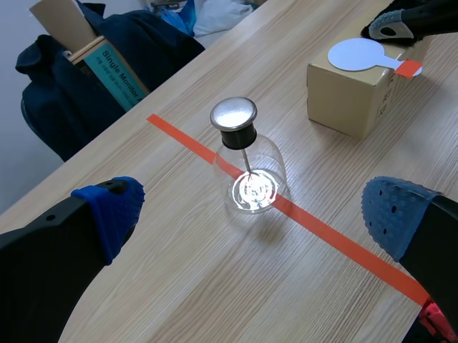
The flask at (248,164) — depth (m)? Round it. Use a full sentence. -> The estimated depth of the flask at (248,164) from the camera is 0.34 m.
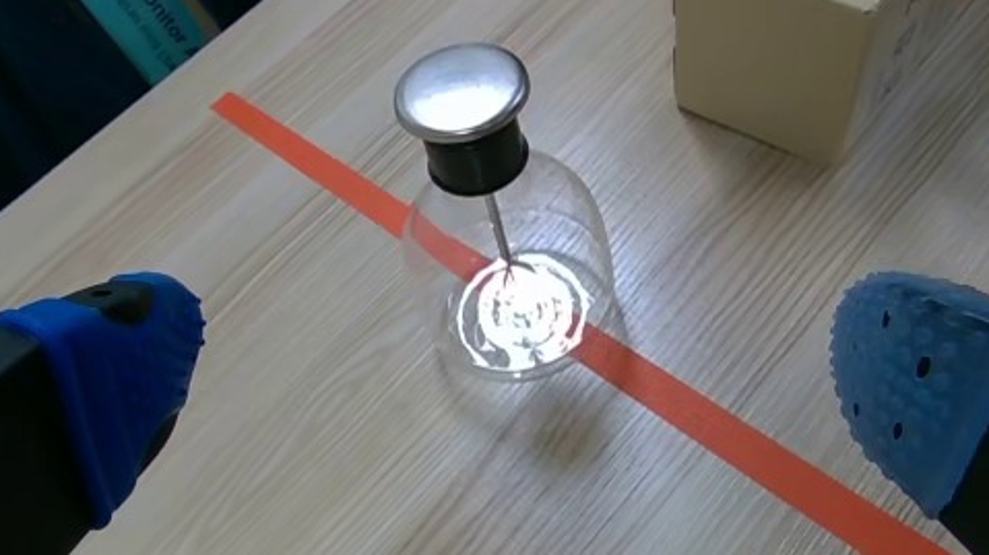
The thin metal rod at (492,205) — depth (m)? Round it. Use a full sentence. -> The estimated depth of the thin metal rod at (492,205) from the camera is 0.33 m.
